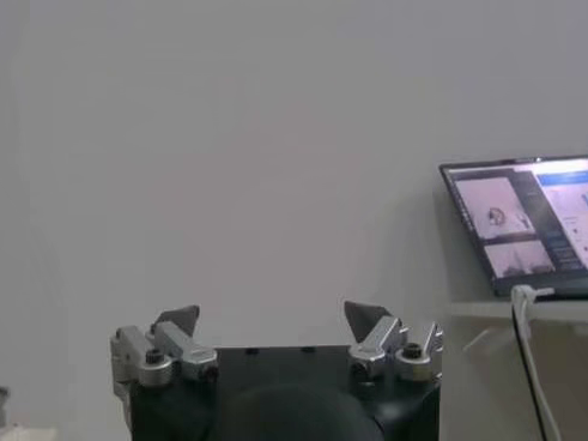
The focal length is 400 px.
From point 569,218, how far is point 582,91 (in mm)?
322

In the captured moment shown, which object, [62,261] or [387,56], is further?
[387,56]

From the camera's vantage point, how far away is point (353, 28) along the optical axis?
781 millimetres

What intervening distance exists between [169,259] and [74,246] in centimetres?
15.2

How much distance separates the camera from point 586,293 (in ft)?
1.64

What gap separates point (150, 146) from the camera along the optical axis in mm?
656

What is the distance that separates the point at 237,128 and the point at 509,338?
0.54m

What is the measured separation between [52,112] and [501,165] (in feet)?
2.66

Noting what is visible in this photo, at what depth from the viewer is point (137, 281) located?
24.32 inches

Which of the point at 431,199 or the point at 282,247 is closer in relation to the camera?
the point at 282,247

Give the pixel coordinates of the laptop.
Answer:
(547, 221)

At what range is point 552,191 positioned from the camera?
0.77 m

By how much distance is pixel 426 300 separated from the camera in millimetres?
717

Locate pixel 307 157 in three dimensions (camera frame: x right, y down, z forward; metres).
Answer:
(0.022, -0.113, 0.716)

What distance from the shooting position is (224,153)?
2.238ft

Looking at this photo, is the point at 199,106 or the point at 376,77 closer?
the point at 199,106

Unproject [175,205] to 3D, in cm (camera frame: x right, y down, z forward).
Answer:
(-20.0, -2.5, 64.9)

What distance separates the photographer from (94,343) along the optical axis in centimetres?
58.7
